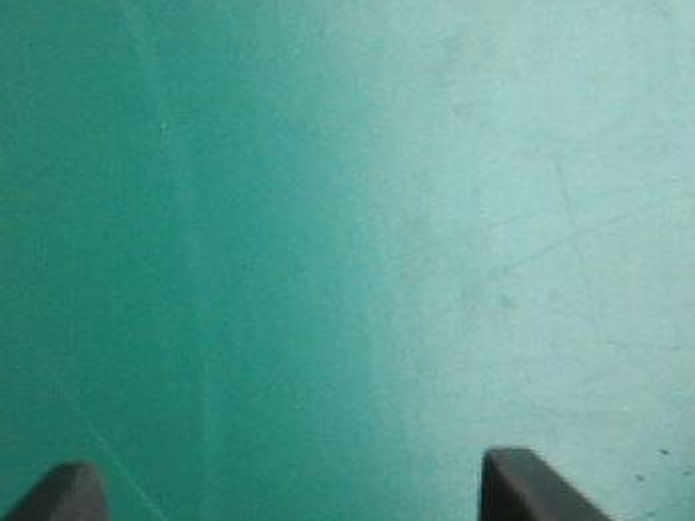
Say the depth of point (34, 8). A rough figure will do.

Maybe 43 centimeters.

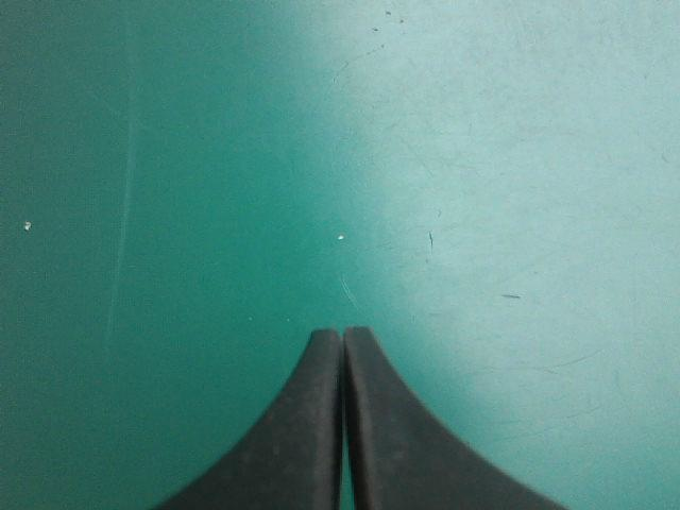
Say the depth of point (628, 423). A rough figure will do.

Maybe 26 centimeters.

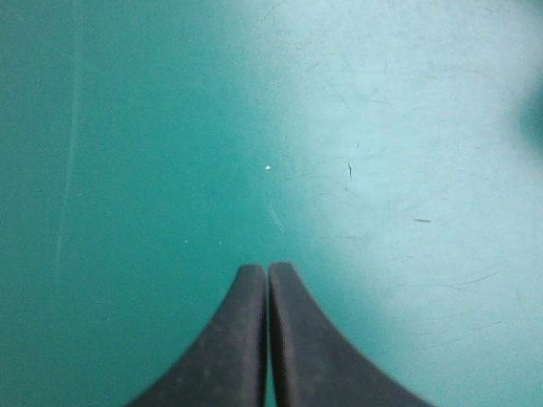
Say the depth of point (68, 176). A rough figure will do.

Maybe 31 centimeters.

